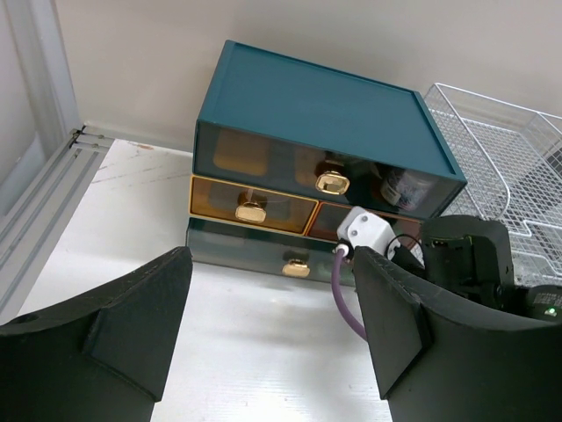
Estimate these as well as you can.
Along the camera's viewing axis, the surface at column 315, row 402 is 41.9 centimeters out.
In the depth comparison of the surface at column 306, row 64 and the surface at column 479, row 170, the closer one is the surface at column 306, row 64.
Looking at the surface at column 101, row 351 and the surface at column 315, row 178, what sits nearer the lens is the surface at column 101, row 351.
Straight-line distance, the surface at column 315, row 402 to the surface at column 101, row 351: 40.2 centimeters.
